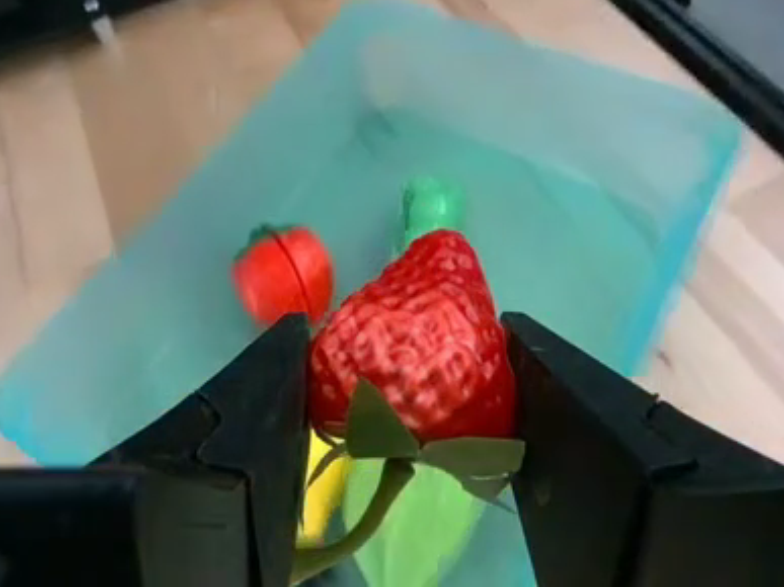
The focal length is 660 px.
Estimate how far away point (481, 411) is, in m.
0.086
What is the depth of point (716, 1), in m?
1.615
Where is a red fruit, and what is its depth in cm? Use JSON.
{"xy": [414, 337], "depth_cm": 8.8}
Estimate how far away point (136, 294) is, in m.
0.260
